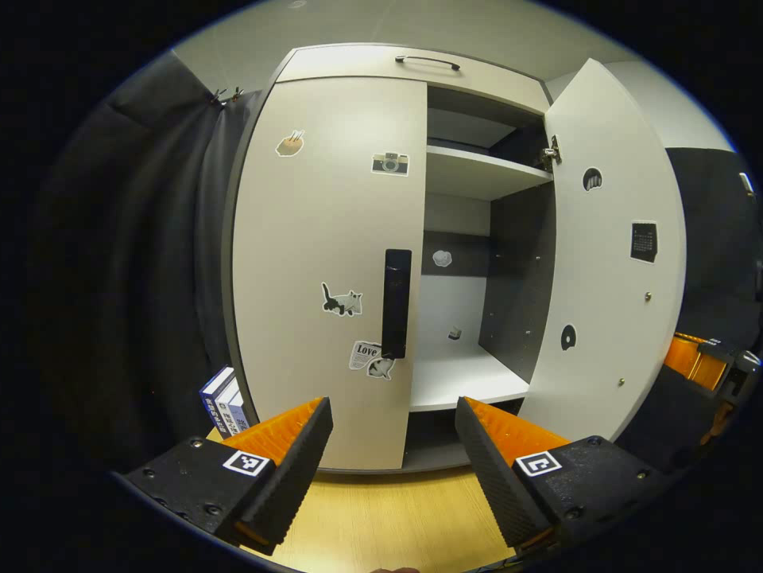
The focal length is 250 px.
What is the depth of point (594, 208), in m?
0.248
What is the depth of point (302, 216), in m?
0.272
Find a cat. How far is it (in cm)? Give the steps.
Pixel: (341, 300)
Endpoints: (323, 297), (361, 308)
Size in pixels = sqrt((361 - 323)^2 + (308 - 297)^2) = 40 px
Physical size: about 4.8 cm
Distance = focal length * physical size / size in pixels = 250 * 4.8 / 40 = 30.0 cm
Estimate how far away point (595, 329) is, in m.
0.254
